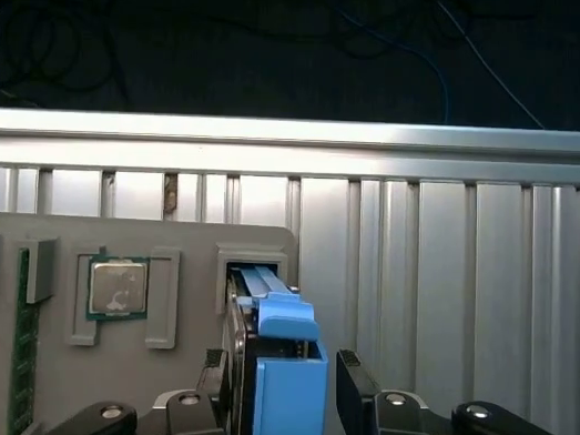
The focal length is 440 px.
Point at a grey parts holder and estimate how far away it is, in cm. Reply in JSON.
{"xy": [18, 269], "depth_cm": 24.5}
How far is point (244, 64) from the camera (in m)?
1.122
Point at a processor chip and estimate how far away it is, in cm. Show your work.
Location: (119, 277)
Edge pixels: (116, 318), (119, 258)
Size in pixels = sqrt((119 - 116)^2 + (318 - 258)^2) = 60 px
True size ≈ 3.6 cm
Depth = focal length * true size / size in pixels = 440 * 3.6 / 60 = 26.4 cm
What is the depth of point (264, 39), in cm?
112.4
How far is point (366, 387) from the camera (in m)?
0.121
